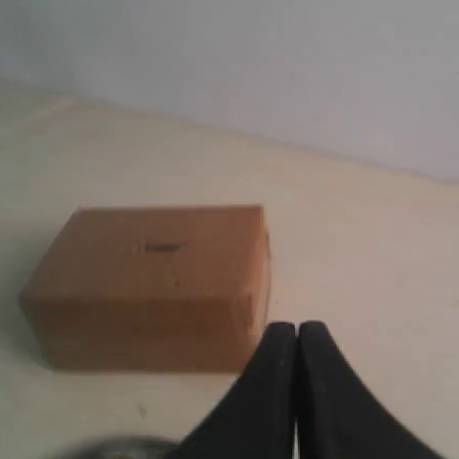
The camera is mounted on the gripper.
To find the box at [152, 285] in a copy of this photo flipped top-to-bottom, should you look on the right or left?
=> Left
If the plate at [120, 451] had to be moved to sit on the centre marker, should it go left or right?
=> Right
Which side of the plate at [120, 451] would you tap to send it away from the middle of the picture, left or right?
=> Right
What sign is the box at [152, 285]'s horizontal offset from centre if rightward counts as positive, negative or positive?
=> Negative
